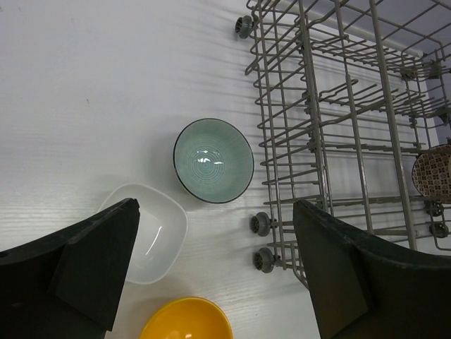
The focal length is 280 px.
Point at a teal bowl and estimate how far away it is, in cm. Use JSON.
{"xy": [213, 158], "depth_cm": 38.8}
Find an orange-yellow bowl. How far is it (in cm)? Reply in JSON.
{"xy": [187, 318], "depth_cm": 32.8}
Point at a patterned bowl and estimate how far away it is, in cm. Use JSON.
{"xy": [431, 179], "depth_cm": 56.3}
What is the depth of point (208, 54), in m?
0.45
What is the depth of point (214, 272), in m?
0.38
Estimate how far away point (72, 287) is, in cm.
8.6
